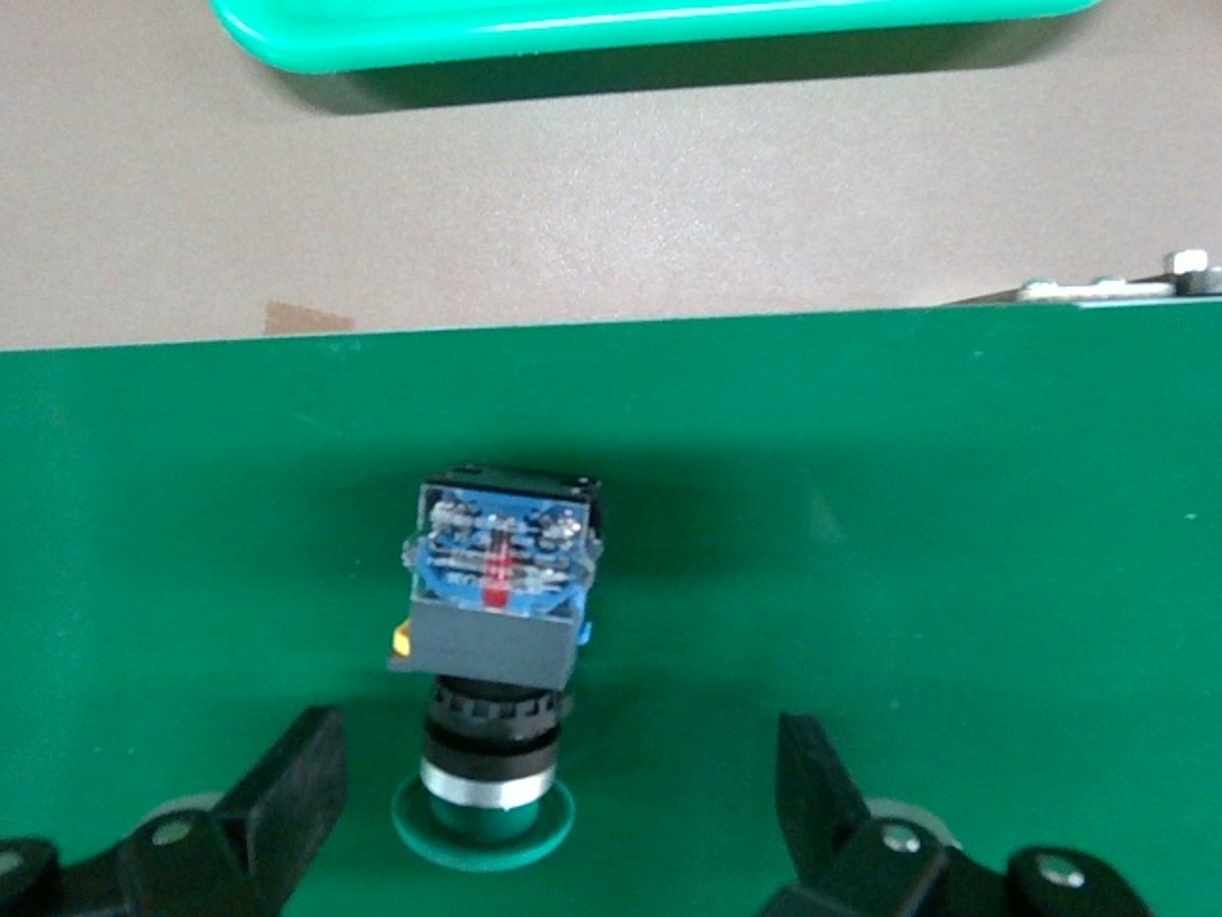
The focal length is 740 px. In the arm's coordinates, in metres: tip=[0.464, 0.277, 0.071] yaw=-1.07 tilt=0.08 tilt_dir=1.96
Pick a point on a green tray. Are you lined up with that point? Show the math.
Green tray: at (308, 37)
Spot straight below the gripper: (567, 730)
Offset right in the image: about -0.075 m
Offset up in the image: about 0.172 m
Image right, in the arm's axes = (cos(yaw), sin(yaw)) = (cos(-1.07), sin(-1.07)) = (0.480, -0.877)
Image up, in the arm's axes = (-sin(yaw), cos(yaw)) = (0.877, 0.480)
Move = offset right * image right + offset up * image up = -0.075 * (0.480, -0.877) + 0.172 * (0.877, 0.480) = (0.115, 0.148) m
Goal = tip + move = (0.464, 0.277) + (0.115, 0.148) = (0.579, 0.425) m
Distance to move = sqrt(0.115^2 + 0.148^2) = 0.187 m
Lined up (within 0.02 m)? 0.187 >= 0.02, so no
